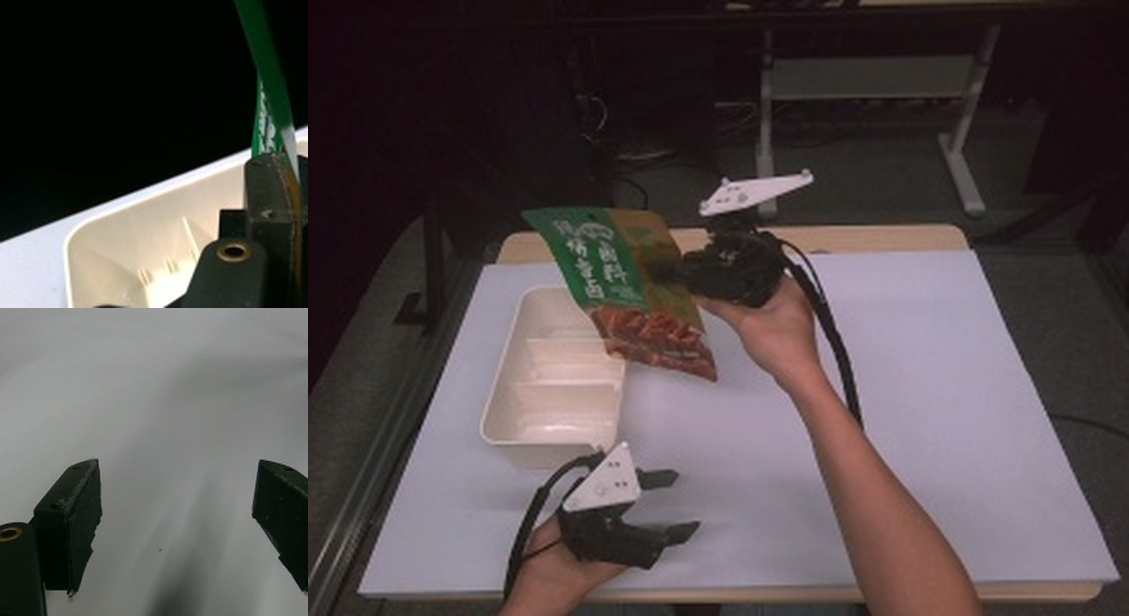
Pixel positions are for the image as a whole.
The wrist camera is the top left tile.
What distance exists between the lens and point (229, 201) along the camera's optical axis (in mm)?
375

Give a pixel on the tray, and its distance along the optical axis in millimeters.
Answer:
(121, 254), 379 millimeters

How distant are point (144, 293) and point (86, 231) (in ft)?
0.289

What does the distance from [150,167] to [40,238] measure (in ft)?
2.296

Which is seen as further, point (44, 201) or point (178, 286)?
point (44, 201)

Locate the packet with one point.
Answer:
[267, 108]

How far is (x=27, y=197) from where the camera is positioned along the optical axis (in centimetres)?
120.2

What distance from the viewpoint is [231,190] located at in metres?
0.368

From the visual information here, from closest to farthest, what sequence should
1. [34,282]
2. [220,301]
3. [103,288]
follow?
1. [220,301]
2. [103,288]
3. [34,282]

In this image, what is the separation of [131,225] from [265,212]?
0.295 meters

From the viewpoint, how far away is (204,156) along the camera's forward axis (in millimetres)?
1182

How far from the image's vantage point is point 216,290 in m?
0.060

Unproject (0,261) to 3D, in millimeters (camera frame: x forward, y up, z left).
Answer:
(484, -117, 160)

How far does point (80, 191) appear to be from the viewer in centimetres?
120.7

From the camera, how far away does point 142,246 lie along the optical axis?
0.381 m

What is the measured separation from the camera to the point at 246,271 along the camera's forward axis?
63 millimetres

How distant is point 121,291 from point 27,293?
11.4cm

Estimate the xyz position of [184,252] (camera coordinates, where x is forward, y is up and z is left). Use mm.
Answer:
(393, -94, -30)

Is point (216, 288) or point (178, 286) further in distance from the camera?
point (178, 286)
